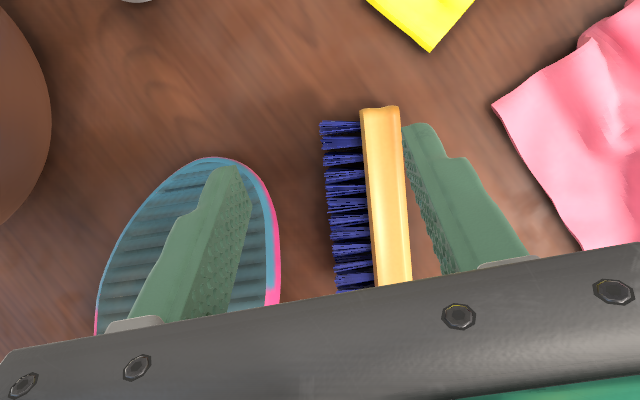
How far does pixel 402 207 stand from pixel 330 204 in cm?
4.0

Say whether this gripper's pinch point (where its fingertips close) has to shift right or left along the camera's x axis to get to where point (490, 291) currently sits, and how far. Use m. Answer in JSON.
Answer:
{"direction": "right", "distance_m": 0.024}

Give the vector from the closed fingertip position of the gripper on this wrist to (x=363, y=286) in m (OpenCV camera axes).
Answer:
(0.025, 0.063, 0.088)

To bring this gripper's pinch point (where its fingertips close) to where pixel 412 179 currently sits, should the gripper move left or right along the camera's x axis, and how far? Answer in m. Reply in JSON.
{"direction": "right", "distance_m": 0.030}

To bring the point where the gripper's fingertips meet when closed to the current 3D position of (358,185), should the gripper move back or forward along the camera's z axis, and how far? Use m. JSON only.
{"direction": "forward", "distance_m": 0.071}

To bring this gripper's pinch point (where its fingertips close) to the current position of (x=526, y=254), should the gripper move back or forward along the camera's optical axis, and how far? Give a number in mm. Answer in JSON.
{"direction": "back", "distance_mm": 72}

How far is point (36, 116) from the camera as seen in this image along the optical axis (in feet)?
0.741

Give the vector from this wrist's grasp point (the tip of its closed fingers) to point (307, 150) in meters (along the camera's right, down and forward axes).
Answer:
(-0.009, -0.020, 0.106)

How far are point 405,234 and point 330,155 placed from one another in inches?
2.52

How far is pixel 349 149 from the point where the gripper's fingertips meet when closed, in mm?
89

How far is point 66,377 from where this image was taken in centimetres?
6.6

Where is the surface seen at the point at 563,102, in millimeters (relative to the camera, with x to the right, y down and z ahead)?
(139, -56, 231)

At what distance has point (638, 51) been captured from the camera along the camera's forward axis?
0.214 m

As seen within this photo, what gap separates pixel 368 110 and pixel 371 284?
0.102m

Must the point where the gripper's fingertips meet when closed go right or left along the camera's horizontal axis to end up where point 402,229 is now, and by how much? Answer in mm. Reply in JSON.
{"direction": "right", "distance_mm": 44}

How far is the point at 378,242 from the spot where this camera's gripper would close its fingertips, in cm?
8.4

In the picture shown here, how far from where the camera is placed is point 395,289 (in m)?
0.065

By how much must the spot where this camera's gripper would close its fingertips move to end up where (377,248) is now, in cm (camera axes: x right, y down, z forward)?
(3.1, 3.9, 7.0)

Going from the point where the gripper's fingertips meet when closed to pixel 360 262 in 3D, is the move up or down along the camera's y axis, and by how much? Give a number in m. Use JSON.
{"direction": "down", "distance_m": 0.047}

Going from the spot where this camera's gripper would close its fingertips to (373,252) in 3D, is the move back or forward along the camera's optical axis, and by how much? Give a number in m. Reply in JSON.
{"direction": "forward", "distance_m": 0.072}
